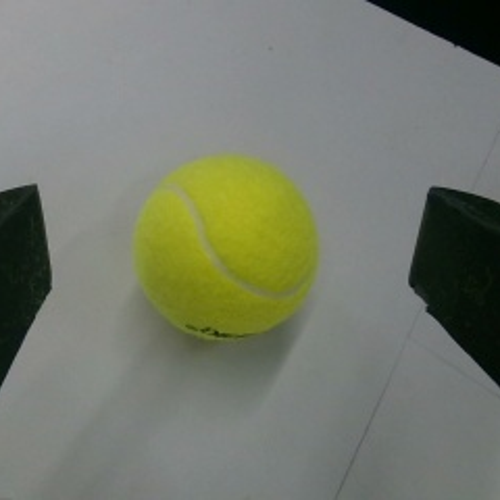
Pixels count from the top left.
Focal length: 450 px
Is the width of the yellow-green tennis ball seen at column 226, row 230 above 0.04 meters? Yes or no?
Yes.

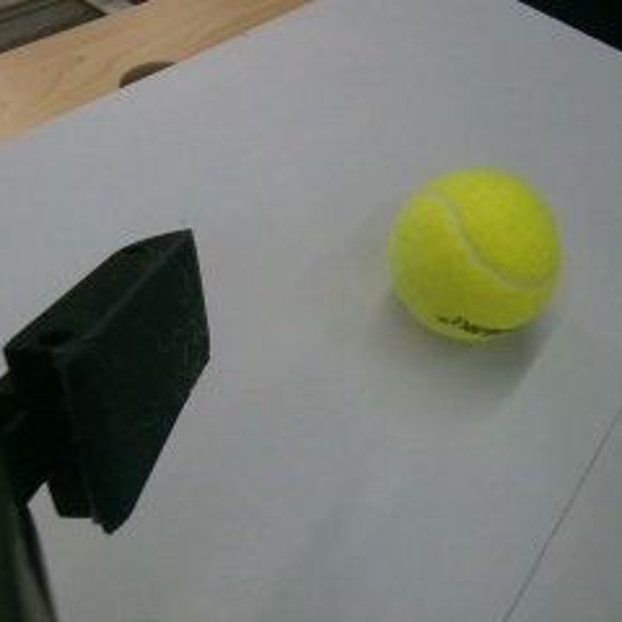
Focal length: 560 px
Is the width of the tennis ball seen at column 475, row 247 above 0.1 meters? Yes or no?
No.

